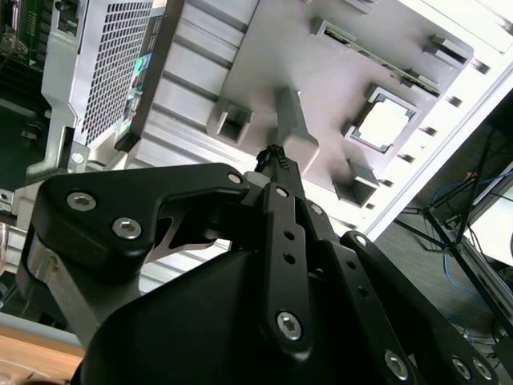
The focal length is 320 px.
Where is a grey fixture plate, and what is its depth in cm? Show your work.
Position in the image: (282, 54)
Endpoints: (243, 40), (421, 121)
Size in pixels = √((421 - 243)² + (121 - 40)²) = 196 px
True size ≈ 21.6 cm
Distance = focal length · true size / size in pixels = 320 · 21.6 / 196 = 35.3 cm
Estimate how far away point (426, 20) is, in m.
0.305
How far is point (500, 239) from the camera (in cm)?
135.0
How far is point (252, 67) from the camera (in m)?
0.334
